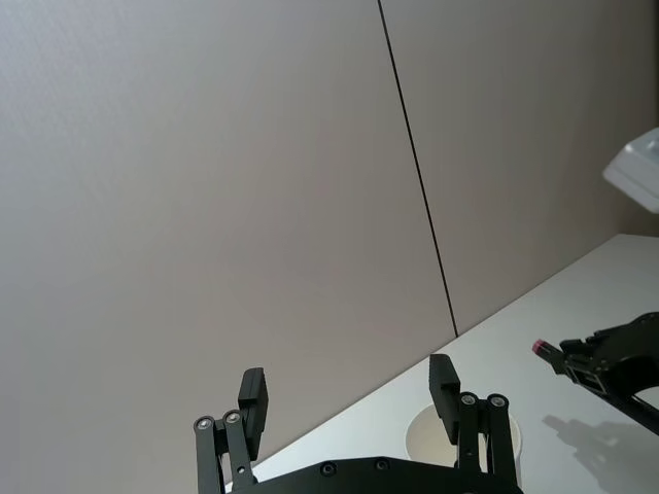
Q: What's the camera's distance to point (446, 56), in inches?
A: From where the picture was taken, point (446, 56) is about 22.4 inches away.
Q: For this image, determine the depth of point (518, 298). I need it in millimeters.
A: Measured from the camera, point (518, 298) is 667 millimeters away.
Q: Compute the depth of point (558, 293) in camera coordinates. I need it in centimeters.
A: Seen from the camera, point (558, 293) lies at a depth of 65.5 centimeters.
